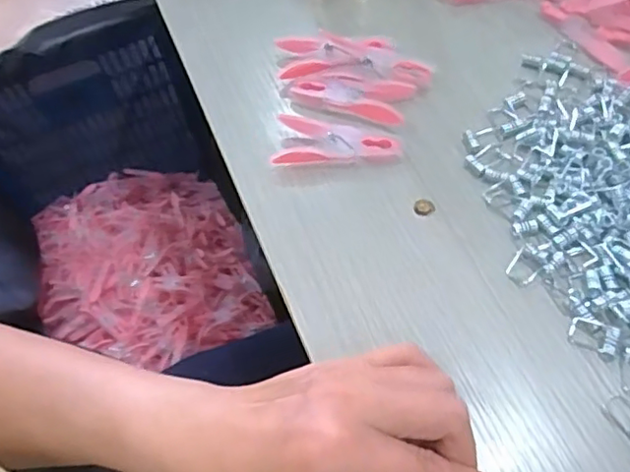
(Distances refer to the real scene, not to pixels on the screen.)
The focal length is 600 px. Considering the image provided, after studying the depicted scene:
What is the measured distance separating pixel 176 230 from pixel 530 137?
2.569 ft

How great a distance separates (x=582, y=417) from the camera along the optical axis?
0.915 ft

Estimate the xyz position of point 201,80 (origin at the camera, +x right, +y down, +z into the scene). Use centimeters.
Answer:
(-8.4, -11.6, 44.8)

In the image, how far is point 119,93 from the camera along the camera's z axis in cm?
111.4

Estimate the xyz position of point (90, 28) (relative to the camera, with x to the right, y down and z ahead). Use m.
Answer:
(-0.375, -0.347, 1.011)

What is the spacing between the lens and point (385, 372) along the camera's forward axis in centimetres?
26.8

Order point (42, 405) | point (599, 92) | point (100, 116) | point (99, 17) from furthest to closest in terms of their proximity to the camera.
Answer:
point (100, 116) > point (99, 17) > point (599, 92) > point (42, 405)

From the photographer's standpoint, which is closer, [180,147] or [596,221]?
[596,221]

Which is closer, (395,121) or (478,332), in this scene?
(478,332)

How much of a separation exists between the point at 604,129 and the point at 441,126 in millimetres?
96

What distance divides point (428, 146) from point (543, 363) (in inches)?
5.85

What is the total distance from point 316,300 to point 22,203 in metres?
1.012

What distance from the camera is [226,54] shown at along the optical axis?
46.1 centimetres

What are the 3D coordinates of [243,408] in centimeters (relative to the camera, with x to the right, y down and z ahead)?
(-3.2, 7.8, 27.1)

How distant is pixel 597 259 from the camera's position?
1.029ft

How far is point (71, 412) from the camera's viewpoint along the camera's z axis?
29.1cm

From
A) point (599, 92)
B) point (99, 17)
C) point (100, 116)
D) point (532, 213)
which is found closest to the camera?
point (532, 213)

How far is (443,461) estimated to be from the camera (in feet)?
0.807

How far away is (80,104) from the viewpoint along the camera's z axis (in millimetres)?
1103

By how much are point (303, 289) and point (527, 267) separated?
0.122 m

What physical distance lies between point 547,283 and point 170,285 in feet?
2.372

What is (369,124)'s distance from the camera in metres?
0.376

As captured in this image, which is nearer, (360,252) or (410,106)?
(360,252)
